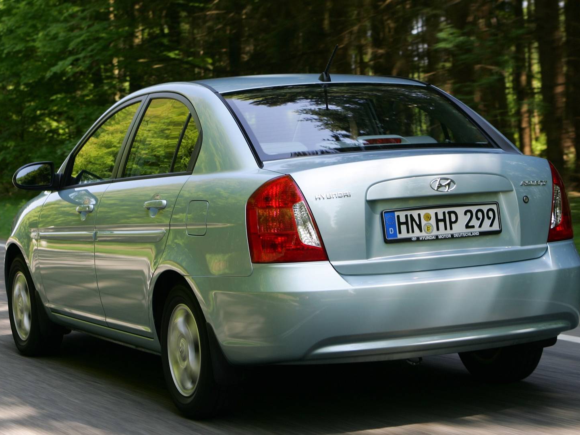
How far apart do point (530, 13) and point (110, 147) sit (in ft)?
30.9

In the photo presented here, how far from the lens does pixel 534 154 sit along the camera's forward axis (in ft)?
77.5

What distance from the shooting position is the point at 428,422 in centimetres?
408

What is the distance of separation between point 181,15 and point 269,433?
604 inches

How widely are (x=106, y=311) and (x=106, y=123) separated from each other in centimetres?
121

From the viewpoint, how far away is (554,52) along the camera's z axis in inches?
524

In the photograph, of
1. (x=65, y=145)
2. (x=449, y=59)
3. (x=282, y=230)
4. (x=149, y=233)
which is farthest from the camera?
(x=65, y=145)

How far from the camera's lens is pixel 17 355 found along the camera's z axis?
20.5ft

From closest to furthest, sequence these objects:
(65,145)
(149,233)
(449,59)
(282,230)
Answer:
1. (282,230)
2. (149,233)
3. (449,59)
4. (65,145)

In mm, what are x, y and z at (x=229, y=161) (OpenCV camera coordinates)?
(-270, -249, 4183)

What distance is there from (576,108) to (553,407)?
37.8 ft

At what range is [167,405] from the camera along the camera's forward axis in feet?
15.2

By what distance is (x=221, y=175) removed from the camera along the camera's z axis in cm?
416

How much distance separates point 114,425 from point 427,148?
6.23 ft

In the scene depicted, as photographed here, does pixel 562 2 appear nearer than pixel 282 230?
No

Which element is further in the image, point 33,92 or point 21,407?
point 33,92

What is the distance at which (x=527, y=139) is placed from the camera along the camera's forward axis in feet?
74.4

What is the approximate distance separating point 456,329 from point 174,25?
15738mm

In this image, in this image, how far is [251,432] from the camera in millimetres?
4044

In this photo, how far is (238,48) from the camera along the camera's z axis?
55.7ft

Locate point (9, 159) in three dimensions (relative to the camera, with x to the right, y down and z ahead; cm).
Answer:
(-819, -170, 2746)

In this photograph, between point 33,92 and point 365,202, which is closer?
point 365,202

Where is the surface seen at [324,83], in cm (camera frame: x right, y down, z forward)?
(18, -69, 483)
